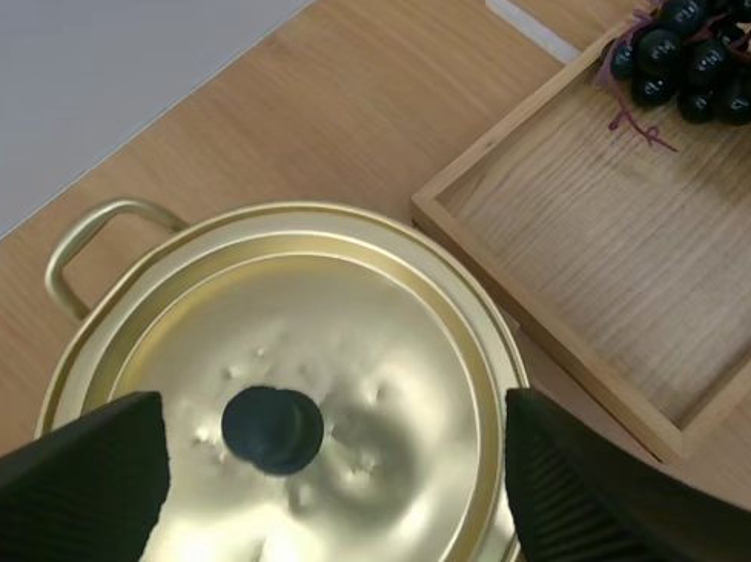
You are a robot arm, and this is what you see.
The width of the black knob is 33 mm.
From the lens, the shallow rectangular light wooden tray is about 274 mm away.
